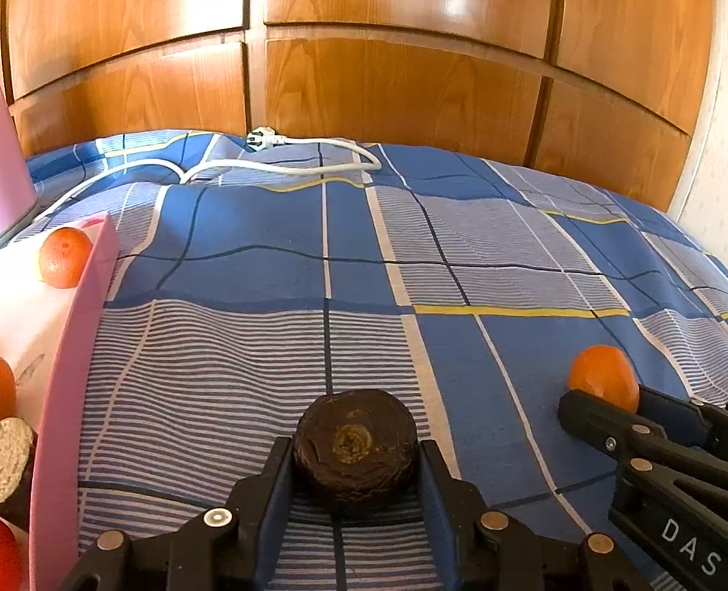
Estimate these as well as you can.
(1) what is distance of the surface at (136, 278) to the camera
Solution: 19.4 cm
(2) Report the depth value at the surface at (511, 478).
Solution: 11.4 cm
(3) How far are the surface at (253, 469) and the surface at (240, 553) from each other?
Solution: 5.1 cm
(4) What's the distance from my viewpoint to the surface at (402, 452)?
Solution: 10.4 cm
